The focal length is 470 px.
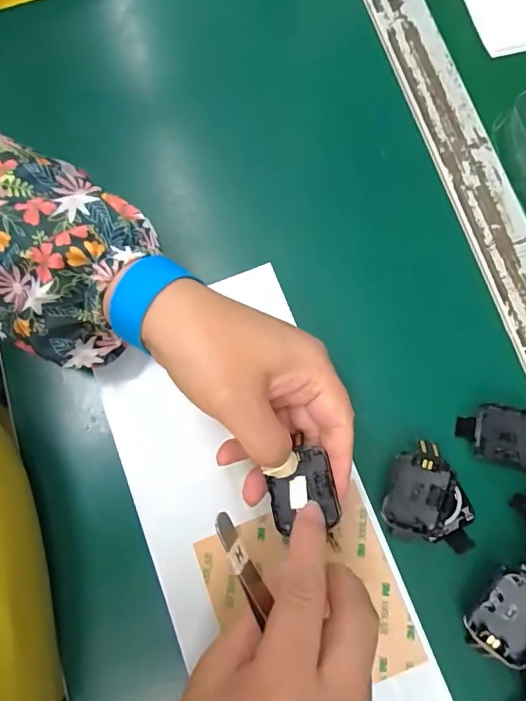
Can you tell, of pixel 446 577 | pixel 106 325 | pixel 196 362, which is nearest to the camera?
pixel 196 362

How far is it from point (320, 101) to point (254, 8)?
0.340ft

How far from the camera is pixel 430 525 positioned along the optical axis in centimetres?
25.8

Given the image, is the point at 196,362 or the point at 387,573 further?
the point at 387,573

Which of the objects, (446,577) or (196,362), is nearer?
(196,362)

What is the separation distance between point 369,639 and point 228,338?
0.14m

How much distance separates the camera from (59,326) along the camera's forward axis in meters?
0.24

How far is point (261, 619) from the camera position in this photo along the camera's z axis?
7.52 inches

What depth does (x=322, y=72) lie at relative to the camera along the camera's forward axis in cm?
43.7

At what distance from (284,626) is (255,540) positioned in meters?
0.09

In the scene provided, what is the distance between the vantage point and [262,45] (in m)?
0.42

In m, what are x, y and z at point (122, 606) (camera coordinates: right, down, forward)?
(-0.089, 0.162, 0.299)

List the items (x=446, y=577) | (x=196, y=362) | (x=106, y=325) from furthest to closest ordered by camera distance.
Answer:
1. (x=446, y=577)
2. (x=106, y=325)
3. (x=196, y=362)

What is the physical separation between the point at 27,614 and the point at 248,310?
18.5 centimetres

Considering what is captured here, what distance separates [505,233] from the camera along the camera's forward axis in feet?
1.00

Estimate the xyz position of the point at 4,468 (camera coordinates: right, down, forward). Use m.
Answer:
(-0.130, 0.060, 0.238)

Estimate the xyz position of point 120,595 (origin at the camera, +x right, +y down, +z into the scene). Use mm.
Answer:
(-91, 157, 301)

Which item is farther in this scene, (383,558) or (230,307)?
(383,558)

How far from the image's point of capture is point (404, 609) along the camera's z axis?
0.26 m

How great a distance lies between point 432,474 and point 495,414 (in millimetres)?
53

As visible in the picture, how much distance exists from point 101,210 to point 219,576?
0.20 meters

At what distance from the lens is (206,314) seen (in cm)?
21.7

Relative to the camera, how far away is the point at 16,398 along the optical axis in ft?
0.96
